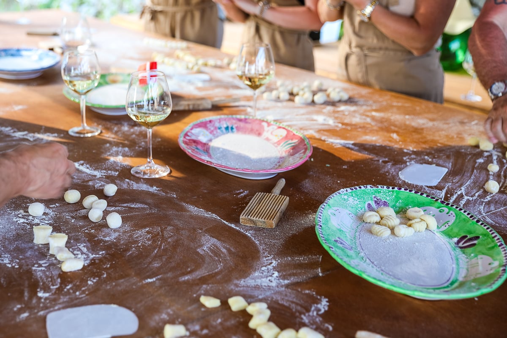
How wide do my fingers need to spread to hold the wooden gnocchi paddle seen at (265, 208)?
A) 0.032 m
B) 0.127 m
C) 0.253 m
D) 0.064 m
D)
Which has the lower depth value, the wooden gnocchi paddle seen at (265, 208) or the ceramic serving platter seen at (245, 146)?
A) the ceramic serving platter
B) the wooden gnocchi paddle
B)
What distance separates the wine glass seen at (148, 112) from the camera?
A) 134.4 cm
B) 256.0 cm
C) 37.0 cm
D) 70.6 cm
A)
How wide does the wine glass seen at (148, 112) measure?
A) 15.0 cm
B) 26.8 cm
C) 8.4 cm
C)
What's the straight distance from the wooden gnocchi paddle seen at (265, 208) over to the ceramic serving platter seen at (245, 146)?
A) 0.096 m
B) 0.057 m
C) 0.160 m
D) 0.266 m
D)
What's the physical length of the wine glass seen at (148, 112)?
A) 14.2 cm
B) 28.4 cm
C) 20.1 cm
C)
